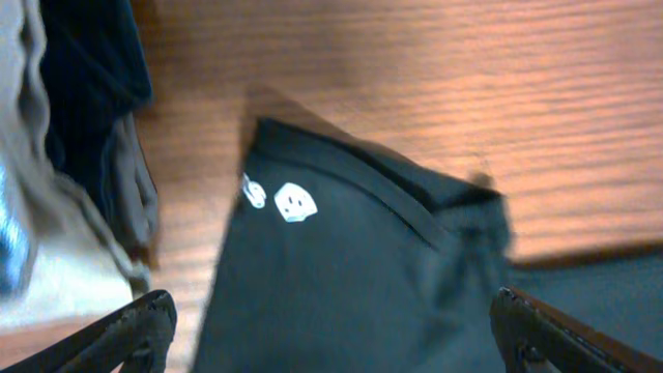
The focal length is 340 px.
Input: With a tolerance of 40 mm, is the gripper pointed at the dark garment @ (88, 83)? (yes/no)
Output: no
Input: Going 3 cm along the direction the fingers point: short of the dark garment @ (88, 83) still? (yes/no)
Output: yes
